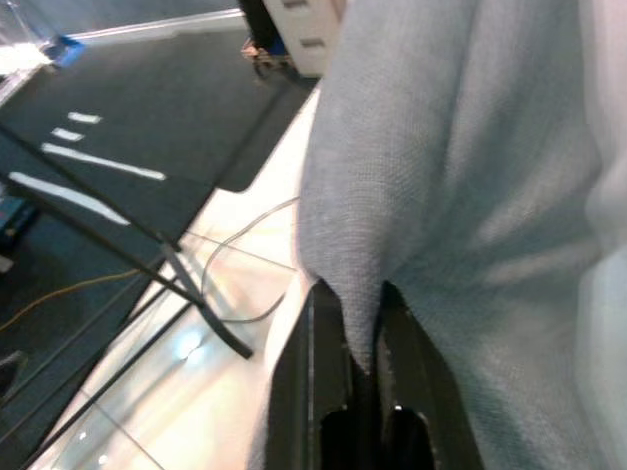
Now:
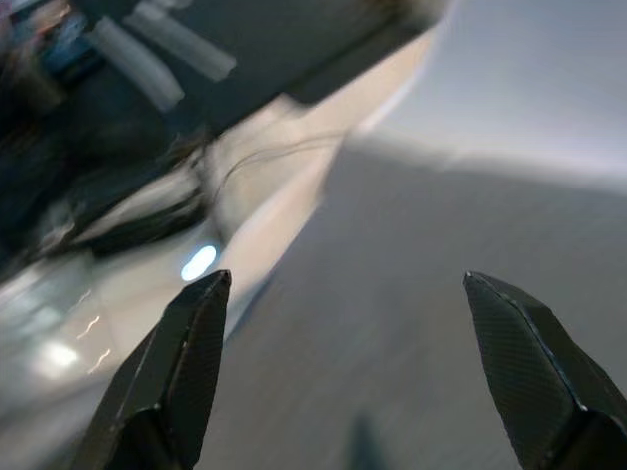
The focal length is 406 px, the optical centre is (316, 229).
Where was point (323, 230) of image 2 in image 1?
hidden
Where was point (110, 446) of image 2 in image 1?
on the gripper
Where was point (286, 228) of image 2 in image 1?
hidden
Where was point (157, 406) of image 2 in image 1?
on the gripper
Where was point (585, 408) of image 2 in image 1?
on the gripper
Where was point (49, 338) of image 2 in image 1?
out of view
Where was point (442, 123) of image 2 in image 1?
hidden
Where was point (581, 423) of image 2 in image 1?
on the gripper
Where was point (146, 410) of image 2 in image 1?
on the gripper
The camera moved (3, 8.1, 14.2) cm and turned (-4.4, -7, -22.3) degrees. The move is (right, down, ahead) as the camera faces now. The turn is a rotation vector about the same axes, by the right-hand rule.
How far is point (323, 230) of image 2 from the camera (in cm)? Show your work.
In image 1: hidden, so can't triangulate
Depth by eye ≈ 37.9 cm
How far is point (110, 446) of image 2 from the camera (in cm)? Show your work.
In image 1: it moves with the camera, so can't triangulate
Depth by eye ≈ 6.0 cm
